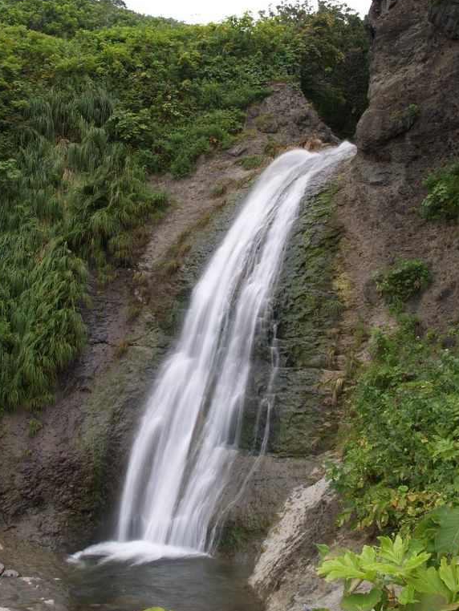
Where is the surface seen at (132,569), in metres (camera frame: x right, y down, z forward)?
(-1.18, 3.22, 7.04)

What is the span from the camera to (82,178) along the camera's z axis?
1331cm

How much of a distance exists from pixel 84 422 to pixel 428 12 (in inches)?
384

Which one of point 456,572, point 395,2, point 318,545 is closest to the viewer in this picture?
point 456,572

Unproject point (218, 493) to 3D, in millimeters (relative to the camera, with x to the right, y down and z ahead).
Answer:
(-146, 2531, 7808)

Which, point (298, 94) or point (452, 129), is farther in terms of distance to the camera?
point (298, 94)

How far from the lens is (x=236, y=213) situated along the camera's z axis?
12.3 m

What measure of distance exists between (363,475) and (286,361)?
3595mm

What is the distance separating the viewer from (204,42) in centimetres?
1895

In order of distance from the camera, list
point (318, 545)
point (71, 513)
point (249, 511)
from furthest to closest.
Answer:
point (71, 513), point (249, 511), point (318, 545)

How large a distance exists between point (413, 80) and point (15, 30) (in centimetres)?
1300

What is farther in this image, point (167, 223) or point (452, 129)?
point (167, 223)

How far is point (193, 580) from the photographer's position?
644cm

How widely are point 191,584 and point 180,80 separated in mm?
14963

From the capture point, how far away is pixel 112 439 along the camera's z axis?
9.29 meters

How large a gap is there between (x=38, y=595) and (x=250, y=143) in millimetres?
12204

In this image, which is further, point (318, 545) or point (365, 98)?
point (365, 98)

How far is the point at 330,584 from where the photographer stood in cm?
499

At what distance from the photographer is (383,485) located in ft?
16.4

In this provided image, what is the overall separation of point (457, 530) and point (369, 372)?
5.52m

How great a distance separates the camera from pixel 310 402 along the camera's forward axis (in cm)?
809

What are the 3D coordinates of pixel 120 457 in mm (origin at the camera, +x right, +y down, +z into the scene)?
(-1700, 2377, 9082)

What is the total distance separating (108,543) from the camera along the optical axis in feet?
27.2
